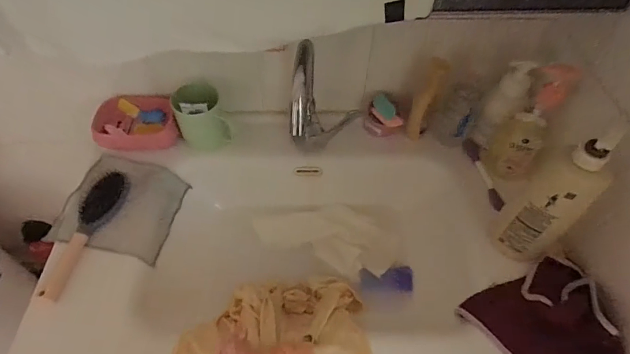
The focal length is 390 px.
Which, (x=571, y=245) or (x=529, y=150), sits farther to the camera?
(x=529, y=150)

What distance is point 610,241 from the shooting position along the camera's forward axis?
0.511 meters

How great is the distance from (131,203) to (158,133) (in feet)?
0.442

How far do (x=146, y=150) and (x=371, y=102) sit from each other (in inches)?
16.68

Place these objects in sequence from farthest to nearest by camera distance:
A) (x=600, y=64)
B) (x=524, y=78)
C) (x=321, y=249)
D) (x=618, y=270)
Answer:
(x=321, y=249)
(x=524, y=78)
(x=600, y=64)
(x=618, y=270)

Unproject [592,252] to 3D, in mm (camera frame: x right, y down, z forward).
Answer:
(387, 105, 537)

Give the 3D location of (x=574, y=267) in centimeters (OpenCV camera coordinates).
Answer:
(38.2, 13.4, 56.8)

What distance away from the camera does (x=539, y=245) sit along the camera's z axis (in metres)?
0.569

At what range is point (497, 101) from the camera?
2.230ft

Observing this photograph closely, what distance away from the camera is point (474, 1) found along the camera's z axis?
1.895 feet

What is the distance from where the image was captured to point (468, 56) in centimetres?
69.2

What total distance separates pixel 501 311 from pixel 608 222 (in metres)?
0.188

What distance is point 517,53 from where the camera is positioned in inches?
25.75

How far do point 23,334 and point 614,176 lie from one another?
82.1 centimetres

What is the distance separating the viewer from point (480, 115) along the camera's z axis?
0.702 meters

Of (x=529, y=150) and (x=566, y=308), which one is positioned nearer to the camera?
(x=566, y=308)

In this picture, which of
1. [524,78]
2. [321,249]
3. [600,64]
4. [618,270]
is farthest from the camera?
[321,249]

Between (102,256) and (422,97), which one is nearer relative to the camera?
(102,256)

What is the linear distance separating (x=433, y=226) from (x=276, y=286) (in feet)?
1.088

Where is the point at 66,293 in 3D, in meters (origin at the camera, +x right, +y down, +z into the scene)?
(-0.362, 0.170, 0.562)

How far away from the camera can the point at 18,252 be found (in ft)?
3.744

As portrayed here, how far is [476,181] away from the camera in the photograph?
0.716 metres

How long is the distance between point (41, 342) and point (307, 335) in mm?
364
